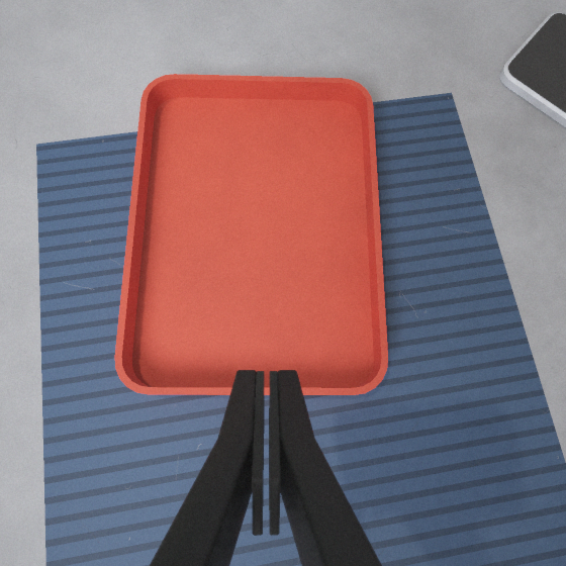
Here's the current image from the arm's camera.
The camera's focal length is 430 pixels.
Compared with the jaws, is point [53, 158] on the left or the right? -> Left.
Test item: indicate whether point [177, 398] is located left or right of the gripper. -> Left.
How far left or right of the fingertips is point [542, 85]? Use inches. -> Right by 7 inches.
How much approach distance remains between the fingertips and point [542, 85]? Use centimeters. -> 21 centimeters.
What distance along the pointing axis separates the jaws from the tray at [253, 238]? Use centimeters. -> 15 centimeters.
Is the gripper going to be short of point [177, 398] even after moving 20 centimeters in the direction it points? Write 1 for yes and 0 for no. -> 0
